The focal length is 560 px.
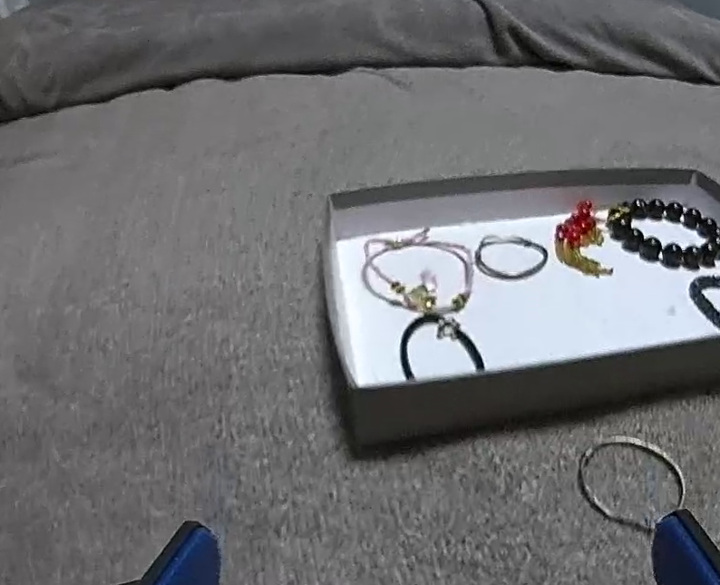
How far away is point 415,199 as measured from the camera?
1.252 ft

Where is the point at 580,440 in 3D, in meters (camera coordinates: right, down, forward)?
(0.098, 0.065, 0.229)

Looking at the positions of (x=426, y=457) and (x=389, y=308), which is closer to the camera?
(x=426, y=457)

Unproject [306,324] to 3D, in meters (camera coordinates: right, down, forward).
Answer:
(-0.030, 0.017, 0.314)

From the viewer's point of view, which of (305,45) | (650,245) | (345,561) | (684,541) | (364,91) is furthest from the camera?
(305,45)

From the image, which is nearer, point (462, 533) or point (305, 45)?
point (462, 533)

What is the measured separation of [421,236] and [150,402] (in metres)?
0.207

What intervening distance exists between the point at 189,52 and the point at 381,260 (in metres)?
0.575

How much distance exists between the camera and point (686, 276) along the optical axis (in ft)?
1.059

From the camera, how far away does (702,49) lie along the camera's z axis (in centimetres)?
72.9

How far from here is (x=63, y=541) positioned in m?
0.205

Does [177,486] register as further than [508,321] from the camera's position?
No

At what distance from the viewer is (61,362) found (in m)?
0.304

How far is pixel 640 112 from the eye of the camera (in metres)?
0.604

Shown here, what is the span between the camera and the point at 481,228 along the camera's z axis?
38.5 centimetres

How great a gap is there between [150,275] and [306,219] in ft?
0.390

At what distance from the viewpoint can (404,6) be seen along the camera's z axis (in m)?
0.751

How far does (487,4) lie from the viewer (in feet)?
2.399

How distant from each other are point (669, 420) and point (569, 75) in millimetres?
631

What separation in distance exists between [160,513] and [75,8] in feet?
3.806

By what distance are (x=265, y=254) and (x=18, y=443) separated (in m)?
0.199

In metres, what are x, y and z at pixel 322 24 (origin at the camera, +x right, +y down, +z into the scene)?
(-0.064, -0.388, 0.742)

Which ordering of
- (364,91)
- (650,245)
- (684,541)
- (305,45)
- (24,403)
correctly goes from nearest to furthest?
(684,541), (24,403), (650,245), (364,91), (305,45)
